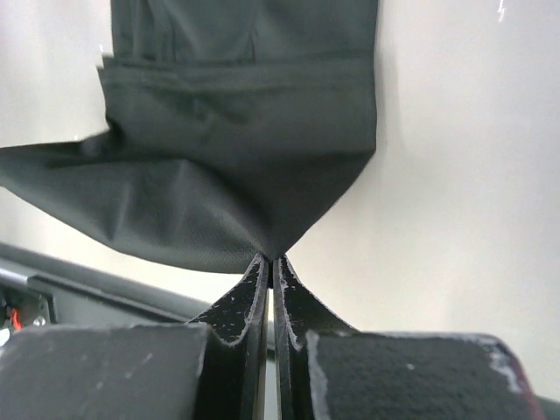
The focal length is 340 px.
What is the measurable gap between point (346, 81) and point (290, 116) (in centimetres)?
4.5

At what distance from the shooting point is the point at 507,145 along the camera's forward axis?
8.07 inches

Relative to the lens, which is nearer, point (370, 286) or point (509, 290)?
point (509, 290)

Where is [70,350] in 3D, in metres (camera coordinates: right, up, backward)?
(-0.020, -0.013, -0.032)

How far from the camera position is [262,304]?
92 millimetres

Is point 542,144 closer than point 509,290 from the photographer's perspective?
Yes

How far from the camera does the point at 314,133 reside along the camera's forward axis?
24.1 cm

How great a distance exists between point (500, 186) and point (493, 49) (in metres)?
0.08

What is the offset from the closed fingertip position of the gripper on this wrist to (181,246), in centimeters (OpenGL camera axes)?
(-4.7, 0.3, -2.7)

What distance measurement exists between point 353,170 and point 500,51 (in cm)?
10.8

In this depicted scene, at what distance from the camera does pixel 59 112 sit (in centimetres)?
34.6

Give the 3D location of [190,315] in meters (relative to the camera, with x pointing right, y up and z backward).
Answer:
(-0.090, -0.103, -0.342)

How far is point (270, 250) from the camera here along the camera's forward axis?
0.14 m

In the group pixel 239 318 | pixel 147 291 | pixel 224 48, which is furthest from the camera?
pixel 147 291

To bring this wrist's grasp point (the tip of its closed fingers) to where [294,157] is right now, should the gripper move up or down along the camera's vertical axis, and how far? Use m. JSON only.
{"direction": "up", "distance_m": 0.060}

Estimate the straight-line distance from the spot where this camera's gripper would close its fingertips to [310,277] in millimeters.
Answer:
136

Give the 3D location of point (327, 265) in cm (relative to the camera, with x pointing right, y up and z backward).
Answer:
(3.7, -4.1, -26.9)

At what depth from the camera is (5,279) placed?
439 millimetres

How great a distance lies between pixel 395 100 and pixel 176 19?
0.18 meters

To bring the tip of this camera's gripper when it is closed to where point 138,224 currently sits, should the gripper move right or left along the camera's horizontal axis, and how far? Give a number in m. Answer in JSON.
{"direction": "left", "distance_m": 0.074}

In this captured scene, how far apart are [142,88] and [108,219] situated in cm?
14.8

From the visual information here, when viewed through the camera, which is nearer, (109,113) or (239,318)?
(239,318)

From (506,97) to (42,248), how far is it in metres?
0.48

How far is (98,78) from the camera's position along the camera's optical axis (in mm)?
316

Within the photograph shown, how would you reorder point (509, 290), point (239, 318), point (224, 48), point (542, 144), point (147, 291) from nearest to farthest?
point (239, 318) < point (542, 144) < point (509, 290) < point (224, 48) < point (147, 291)

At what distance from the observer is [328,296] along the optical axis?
0.28 meters

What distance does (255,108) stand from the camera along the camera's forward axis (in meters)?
0.25
